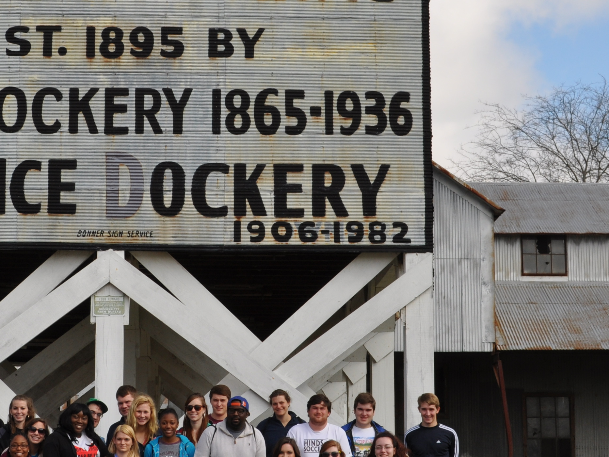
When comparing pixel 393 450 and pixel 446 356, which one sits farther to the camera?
pixel 446 356

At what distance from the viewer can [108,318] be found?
14.4 m

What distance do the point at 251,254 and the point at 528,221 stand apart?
17139mm

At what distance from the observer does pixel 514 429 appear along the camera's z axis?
28.9m

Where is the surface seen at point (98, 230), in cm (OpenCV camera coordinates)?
(-229, 2, 1445)

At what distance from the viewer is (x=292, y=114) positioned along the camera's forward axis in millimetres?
14756

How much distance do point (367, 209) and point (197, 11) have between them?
117 inches

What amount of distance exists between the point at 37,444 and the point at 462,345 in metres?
16.1

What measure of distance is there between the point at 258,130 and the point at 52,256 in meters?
2.71

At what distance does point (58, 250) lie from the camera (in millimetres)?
14485

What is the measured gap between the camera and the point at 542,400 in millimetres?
29218

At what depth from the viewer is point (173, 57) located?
580 inches

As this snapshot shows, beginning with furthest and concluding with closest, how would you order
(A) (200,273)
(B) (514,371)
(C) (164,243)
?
(B) (514,371) → (A) (200,273) → (C) (164,243)

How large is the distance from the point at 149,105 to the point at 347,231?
2628mm

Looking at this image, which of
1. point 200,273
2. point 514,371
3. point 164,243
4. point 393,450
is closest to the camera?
point 393,450

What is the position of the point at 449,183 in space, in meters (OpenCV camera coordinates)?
(3.08, -0.96, 28.00)

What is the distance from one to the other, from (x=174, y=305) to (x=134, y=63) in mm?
2780

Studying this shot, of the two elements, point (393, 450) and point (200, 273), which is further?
point (200, 273)

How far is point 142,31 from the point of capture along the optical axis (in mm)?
14727

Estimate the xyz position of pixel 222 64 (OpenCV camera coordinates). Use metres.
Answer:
(-0.93, -1.85, 14.76)

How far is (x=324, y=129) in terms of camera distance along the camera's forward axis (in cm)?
1477

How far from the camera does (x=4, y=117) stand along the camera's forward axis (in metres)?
14.5

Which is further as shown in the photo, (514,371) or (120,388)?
(514,371)
